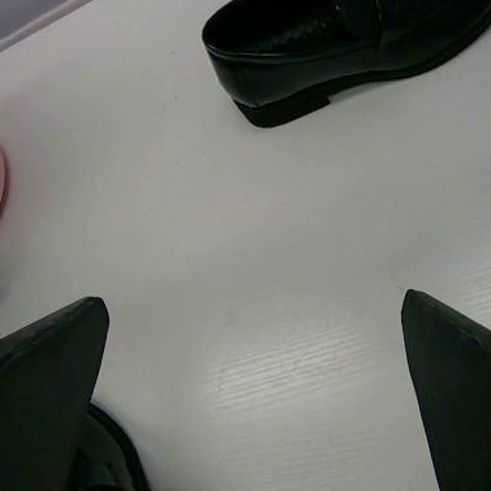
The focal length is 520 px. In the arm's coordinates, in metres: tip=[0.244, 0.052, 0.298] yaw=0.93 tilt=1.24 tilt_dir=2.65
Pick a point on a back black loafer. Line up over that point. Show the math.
Back black loafer: pixel (377, 13)
Spot straight below the gripper: (406, 373)
Gap right in the picture ≈ 0.017 m, after correcting for the viewing angle (in raw pixels, the point is left of the landing spot)
Gap up in the picture ≈ 0.258 m
Picture right, in the arm's axes = (cos(yaw), sin(yaw)) = (cos(0.93), sin(0.93)) = (0.598, 0.802)
Picture up, in the arm's axes = (-sin(yaw), cos(yaw)) = (-0.802, 0.598)
Move = gap right · picture right + gap up · picture up = 0.017 · (0.598, 0.802) + 0.258 · (-0.802, 0.598) = (-0.197, 0.168) m
New position = tip + move = (0.244, 0.052) + (-0.197, 0.168) = (0.047, 0.220) m
Distance to move = √((-0.197)² + 0.168²) = 0.259 m
Lined up already (within 0.02 m)? 0.259 ≥ 0.02, so no
